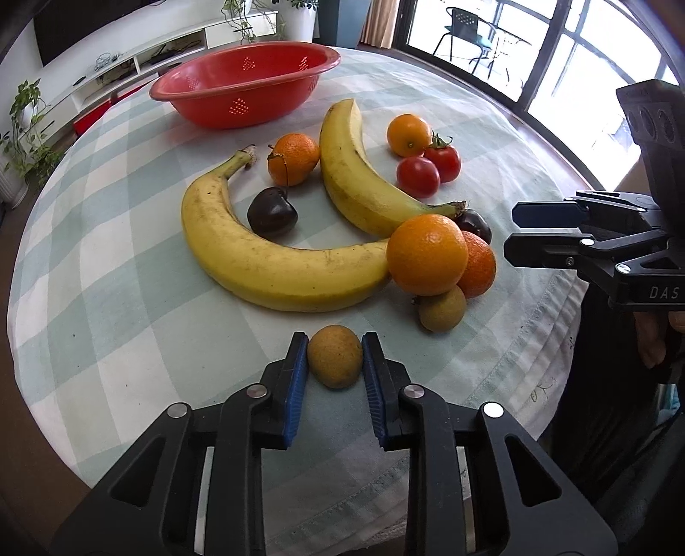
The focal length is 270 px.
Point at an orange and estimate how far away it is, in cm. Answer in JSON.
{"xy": [427, 252], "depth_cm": 10.6}
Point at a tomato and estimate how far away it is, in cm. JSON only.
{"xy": [417, 174], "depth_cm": 17.1}
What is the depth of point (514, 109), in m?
1.408
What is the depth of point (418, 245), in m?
0.107
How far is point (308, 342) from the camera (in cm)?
12.0
